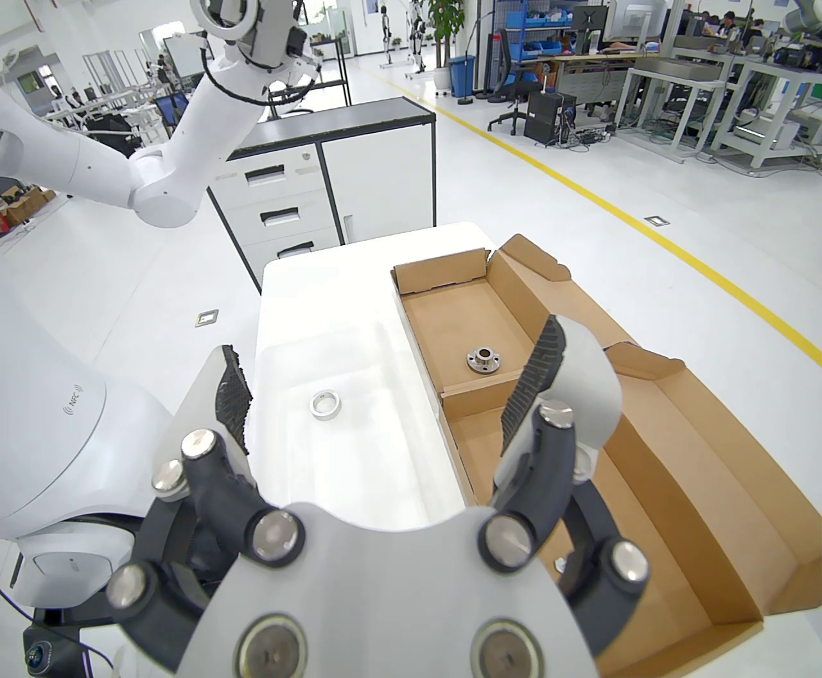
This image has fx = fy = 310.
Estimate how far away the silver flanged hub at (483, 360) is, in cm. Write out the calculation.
Physical size ~ 5.7 cm
Opposite edges: (467, 360), (500, 360)
Apparent size = 500 - 467 = 33 px
Distance from the camera = focal length * physical size / apparent size = 310 * 5.7 / 33 = 53.5 cm
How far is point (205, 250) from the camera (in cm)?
233.0
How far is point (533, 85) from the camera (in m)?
3.226
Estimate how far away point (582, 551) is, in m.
0.068
